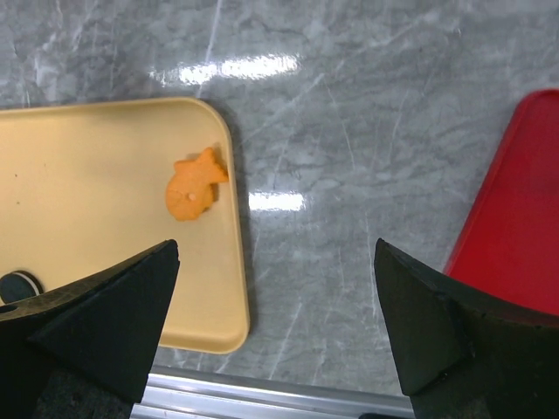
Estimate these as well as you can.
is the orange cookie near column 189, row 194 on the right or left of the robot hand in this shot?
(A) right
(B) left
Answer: B
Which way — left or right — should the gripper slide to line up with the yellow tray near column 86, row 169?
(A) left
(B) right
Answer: A
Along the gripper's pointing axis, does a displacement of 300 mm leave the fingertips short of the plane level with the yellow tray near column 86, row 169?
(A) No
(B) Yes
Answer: A
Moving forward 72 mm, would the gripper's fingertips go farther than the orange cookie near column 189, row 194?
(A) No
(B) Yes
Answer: A
